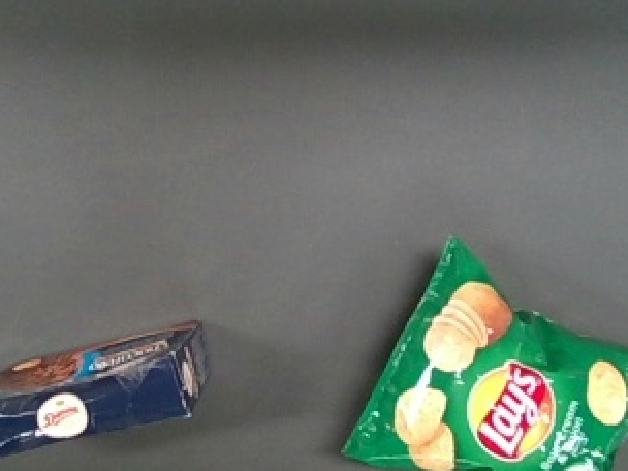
- How far is the point at x=257, y=459 from me, looking through this camera? Round it. Reply in plain English.
- Relative to the camera, the point at x=257, y=459 sits at a depth of 63 cm.
- Distance from camera to the point at x=581, y=46: does it exceed 100 cm?
- no
- Determine the distance from the point at x=472, y=281 to the point at x=546, y=164. Round it. Reply in plain English.
- In the real scene, the point at x=472, y=281 and the point at x=546, y=164 are separated by 11 cm, point to point.
- What distance separates the point at x=472, y=281 from the camera? Round it. Reply in plain English.
- The z-distance from the camera to the point at x=472, y=281 is 59 cm.
- From where this photo was taken, how far away is the point at x=540, y=211? Round it. Reply in plain English.
- Looking through the camera, the point at x=540, y=211 is about 63 cm away.
- What is the distance between the camera and the point at x=124, y=261? Round it. Reply in plain English.
- The depth of the point at x=124, y=261 is 62 cm.
- What's the depth to the point at x=546, y=164? Round it. Reply in plain English.
- The distance between the lens and the point at x=546, y=164 is 63 cm.
- How far is the point at x=581, y=46 from the point at x=106, y=248? Round it. Reply in plain English.
- distance from the point at x=581, y=46 to the point at x=106, y=248 is roughly 39 cm
